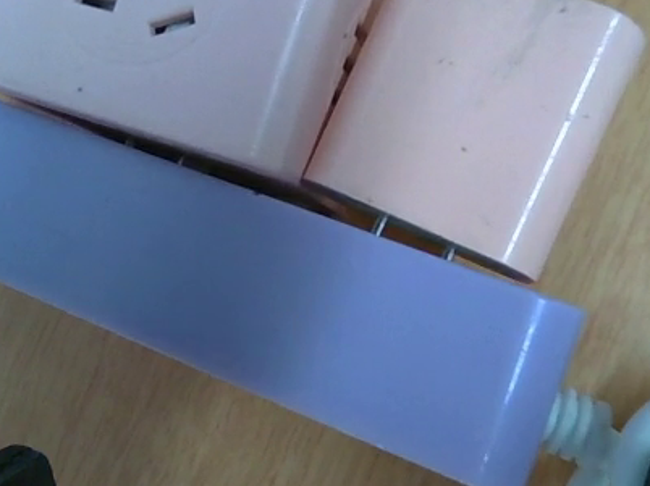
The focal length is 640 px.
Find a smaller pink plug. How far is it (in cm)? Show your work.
Location: (481, 105)
Endpoints: (361, 50), (592, 156)
Size in the image = √((592 - 361)² + (156 - 50)²) = 254 px
Physical size ≈ 4.0 cm
Distance = focal length · physical size / size in the image = 640 · 4.0 / 254 = 10.1 cm
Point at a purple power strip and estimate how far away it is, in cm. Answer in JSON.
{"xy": [207, 299], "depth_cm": 10.3}
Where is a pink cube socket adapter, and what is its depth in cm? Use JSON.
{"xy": [175, 10], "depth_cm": 9.8}
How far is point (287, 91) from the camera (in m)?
0.095
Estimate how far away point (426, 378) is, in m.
0.096
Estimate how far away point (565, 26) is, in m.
0.095
